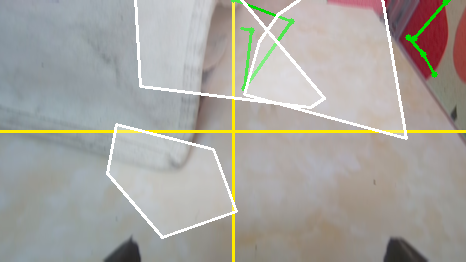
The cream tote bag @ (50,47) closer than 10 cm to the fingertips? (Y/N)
N
